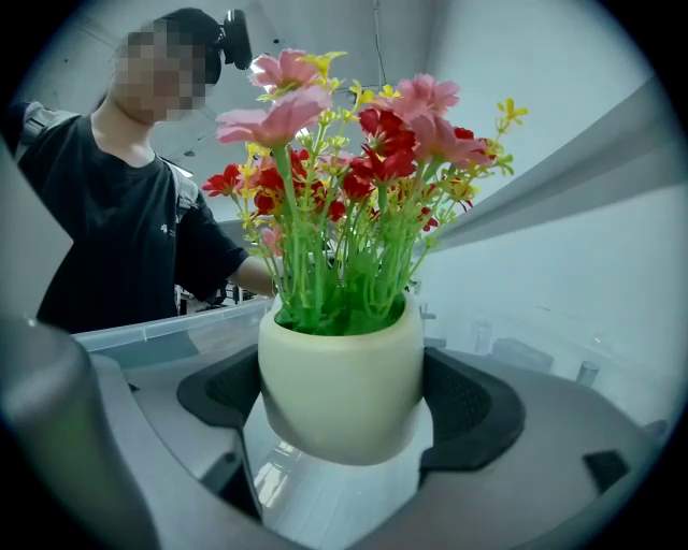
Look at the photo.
Query: Which has more distance from the camera: the point at (x=461, y=270) or the pot @ (x=342, y=386)?
Result: The point at (x=461, y=270).
Query: Depth to the point at (x=326, y=377), please. [inches]
Result: 2.2 inches.
Query: Work out how far the point at (x=457, y=243) is from the camera's viewpoint. [inches]
Result: 47.5 inches.
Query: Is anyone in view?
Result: Yes, a person is standing on the left.
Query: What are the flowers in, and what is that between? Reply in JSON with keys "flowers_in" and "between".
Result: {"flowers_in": "a cream-coloured pot", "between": "the black pads of the gripper"}
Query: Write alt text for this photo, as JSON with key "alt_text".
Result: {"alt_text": "A gripper holds a cream pot of pink, red and yellow flowers while a person in a black T-shirt stands behind it."}
